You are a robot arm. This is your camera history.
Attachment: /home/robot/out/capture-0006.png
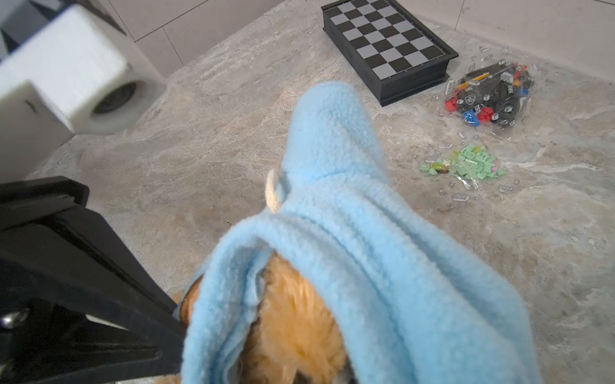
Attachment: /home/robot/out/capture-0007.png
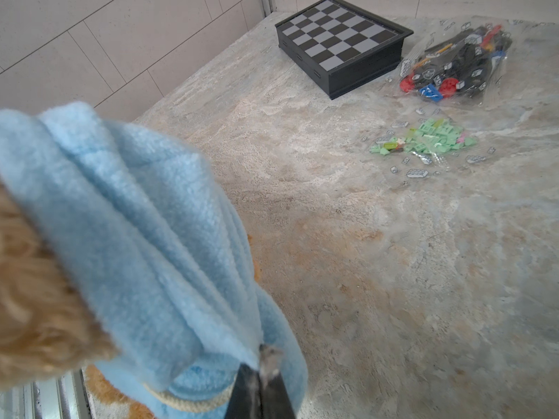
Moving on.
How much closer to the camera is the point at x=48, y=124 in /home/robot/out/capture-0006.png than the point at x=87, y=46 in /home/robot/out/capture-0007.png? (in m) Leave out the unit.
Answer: 0.38
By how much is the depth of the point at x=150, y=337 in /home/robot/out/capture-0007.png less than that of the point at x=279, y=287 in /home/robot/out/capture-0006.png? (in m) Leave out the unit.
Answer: 0.02
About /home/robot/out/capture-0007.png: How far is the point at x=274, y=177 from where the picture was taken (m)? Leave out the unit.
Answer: 0.33
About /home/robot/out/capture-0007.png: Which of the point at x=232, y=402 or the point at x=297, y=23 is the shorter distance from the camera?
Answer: point at x=232, y=402
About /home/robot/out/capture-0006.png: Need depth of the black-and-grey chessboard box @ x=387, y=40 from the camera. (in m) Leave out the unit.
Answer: 0.45
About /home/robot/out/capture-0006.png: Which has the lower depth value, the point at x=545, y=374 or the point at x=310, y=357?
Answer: point at x=310, y=357
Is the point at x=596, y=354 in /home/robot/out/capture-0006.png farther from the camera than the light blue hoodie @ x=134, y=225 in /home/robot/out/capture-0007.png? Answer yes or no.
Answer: Yes.
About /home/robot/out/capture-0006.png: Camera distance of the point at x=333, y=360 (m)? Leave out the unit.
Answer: 0.07
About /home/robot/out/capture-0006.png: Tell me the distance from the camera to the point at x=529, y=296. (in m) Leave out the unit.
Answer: 0.26
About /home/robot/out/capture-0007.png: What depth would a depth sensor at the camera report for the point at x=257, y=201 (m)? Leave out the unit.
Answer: 0.31
